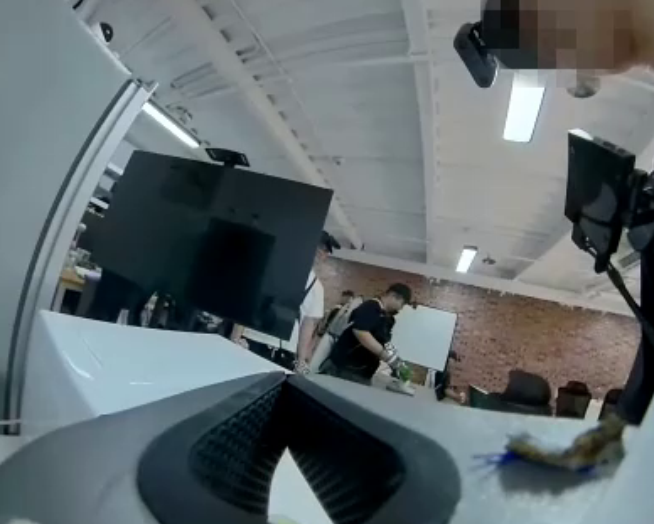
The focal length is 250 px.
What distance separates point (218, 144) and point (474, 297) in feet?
16.15

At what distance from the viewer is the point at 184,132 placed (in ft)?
7.51

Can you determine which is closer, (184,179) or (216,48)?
(184,179)

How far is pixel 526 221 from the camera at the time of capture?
270.8 cm

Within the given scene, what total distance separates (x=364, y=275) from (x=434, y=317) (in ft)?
5.78

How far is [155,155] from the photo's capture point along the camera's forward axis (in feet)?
3.80

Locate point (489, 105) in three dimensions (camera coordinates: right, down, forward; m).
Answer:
(1.222, -1.136, 1.523)

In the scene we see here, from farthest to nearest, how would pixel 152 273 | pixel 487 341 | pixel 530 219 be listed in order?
pixel 487 341 → pixel 530 219 → pixel 152 273

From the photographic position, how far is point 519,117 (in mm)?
1121

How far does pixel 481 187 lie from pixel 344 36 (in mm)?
2039

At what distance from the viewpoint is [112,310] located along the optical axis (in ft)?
4.59

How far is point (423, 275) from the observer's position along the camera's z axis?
4691mm

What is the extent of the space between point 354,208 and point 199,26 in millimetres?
3094

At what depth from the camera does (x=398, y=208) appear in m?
3.52

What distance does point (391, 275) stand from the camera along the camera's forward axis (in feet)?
16.07

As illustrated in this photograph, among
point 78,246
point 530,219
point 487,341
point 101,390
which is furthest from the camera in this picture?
point 487,341

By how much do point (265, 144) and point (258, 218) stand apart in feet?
7.29

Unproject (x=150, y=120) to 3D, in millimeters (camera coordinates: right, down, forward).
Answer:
(-2243, -1807, 2542)

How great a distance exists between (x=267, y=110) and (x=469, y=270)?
428.2 cm

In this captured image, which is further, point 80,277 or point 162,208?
point 80,277

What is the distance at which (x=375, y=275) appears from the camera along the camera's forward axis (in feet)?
16.35

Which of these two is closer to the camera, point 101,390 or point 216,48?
point 101,390

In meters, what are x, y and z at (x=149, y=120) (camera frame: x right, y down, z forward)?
(-2.274, -1.814, 2.544)
